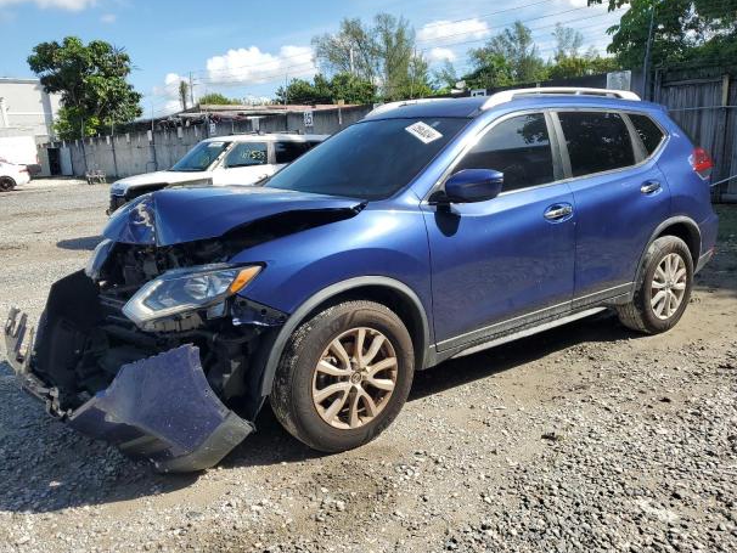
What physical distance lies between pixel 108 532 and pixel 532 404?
2.49 m

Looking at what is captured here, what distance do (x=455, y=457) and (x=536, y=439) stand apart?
0.50 meters

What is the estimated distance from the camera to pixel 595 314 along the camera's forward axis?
4803 millimetres

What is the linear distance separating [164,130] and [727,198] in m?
26.4

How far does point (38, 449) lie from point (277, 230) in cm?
187

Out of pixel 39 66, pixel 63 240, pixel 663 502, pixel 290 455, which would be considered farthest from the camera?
pixel 39 66

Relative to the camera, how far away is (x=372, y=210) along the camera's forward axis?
3.61 m

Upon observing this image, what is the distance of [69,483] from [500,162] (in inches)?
119

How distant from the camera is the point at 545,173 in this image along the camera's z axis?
4368 mm

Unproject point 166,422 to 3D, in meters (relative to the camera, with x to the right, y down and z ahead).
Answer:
(-0.89, 0.64, 2.94)

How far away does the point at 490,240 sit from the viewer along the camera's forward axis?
3.95 metres

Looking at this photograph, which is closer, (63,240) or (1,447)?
(1,447)

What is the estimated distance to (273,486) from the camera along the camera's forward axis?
327 cm

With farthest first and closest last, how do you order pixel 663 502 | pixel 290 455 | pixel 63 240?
pixel 63 240, pixel 290 455, pixel 663 502

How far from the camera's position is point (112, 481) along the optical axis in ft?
11.1

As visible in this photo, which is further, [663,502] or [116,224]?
[116,224]

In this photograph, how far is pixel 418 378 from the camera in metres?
4.64

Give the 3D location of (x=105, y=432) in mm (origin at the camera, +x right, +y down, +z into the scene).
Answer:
(-1198, 709, 3029)

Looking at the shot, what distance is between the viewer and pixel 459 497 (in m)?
3.11

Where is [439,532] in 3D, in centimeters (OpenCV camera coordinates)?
(30, 110, 284)

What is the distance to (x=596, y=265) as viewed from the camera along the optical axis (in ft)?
15.1

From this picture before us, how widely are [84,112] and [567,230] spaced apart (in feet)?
163

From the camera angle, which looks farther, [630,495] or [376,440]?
[376,440]
